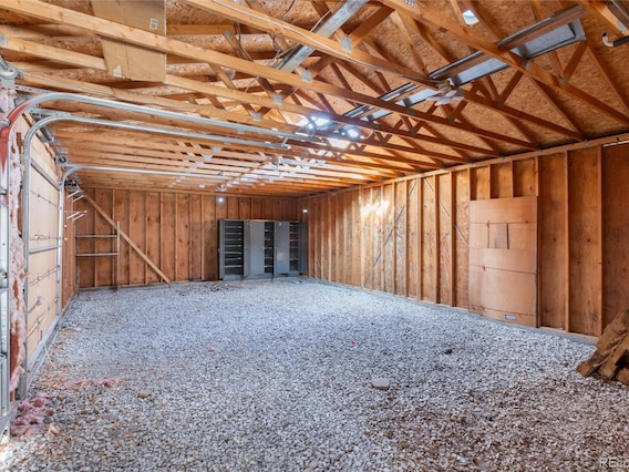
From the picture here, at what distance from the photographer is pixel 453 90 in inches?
124

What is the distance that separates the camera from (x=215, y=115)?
3.68m

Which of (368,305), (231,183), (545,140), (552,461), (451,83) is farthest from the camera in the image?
(231,183)

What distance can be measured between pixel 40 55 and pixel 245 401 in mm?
3060

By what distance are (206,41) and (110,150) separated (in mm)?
3173

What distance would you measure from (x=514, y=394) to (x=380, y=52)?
3.66 meters

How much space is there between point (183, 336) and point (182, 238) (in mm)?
5897

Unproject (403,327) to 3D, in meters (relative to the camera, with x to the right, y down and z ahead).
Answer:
(1.40, 1.44, 5.25)

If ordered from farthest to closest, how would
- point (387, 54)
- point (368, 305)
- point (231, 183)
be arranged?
1. point (231, 183)
2. point (368, 305)
3. point (387, 54)

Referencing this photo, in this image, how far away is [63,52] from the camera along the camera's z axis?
2.49 metres

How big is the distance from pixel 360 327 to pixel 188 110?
3831 mm

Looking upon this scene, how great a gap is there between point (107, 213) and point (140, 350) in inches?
251

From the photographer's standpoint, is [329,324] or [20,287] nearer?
[20,287]

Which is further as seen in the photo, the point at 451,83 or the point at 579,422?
the point at 451,83

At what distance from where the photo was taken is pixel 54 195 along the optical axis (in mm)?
5262

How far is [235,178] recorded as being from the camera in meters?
8.04

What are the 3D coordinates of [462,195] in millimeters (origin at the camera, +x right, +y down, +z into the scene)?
(2860, -781, 6446)

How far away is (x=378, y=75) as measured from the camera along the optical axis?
13.5 feet

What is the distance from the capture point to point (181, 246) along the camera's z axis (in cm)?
1004

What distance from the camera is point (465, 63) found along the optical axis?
2925 mm

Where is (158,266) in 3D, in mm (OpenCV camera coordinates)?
(-4501, 883, 9702)

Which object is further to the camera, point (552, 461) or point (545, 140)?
point (545, 140)

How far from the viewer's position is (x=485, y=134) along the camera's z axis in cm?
446
